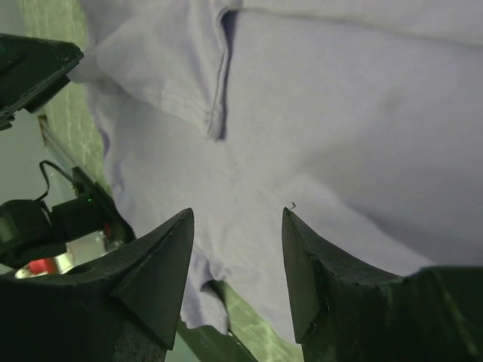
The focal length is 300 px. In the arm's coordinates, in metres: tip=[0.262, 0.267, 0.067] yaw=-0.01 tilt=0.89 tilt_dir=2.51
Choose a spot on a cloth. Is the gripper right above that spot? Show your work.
Cloth: at (343, 130)
Spot straight below the gripper: (297, 186)
Gap right in the image ≈ 0.026 m
Gap up in the image ≈ 0.039 m
Image right, in the arm's axes = (cos(yaw), sin(yaw)) = (cos(-0.01), sin(-0.01)) = (1.000, -0.010)
Image up, in the arm's axes = (-sin(yaw), cos(yaw)) = (0.010, 1.000)
Move = gap right × image right + gap up × image up = 0.026 × (1.000, -0.010) + 0.039 × (0.010, 1.000) = (0.026, 0.039) m
Goal = tip + move = (0.262, 0.267) + (0.026, 0.039) = (0.288, 0.306) m
Length of the move = √(0.026² + 0.039²) = 0.047 m
Lined up (within 0.02 m)? 0.047 ≥ 0.02, so no
